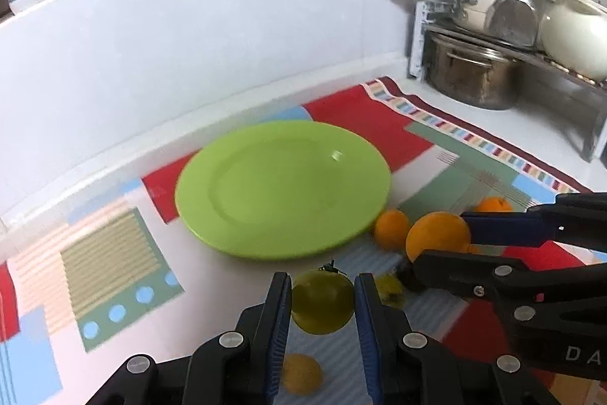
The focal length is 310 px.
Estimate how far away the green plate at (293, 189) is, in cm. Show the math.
Actual size ≈ 21.3 cm
Opposite edges: (175, 190), (389, 190)
Size in the image = 389 − 175 = 214 px
Depth = focal length × actual size ÷ size in the image = 310 × 21.3 ÷ 214 = 30.9 cm
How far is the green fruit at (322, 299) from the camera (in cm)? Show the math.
Actual size ≈ 2.8 cm
Opposite edges: (322, 267), (322, 334)
Size in the image = 334 − 267 = 67 px
Depth = focal length × actual size ÷ size in the image = 310 × 2.8 ÷ 67 = 13.0 cm
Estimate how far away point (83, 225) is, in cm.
26.8
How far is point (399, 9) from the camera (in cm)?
49.3
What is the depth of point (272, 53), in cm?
37.9
